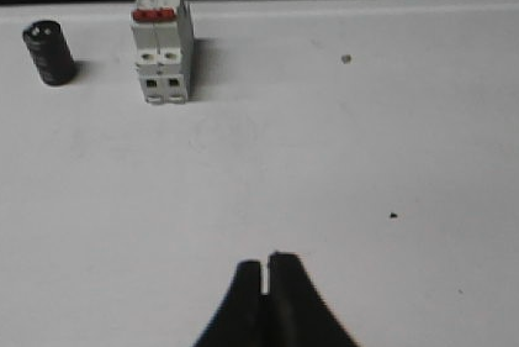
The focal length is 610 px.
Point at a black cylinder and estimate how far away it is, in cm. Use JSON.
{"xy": [43, 38], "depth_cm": 47.4}
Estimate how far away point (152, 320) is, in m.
0.36
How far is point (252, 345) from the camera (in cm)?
8.3
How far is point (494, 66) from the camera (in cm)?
50.2
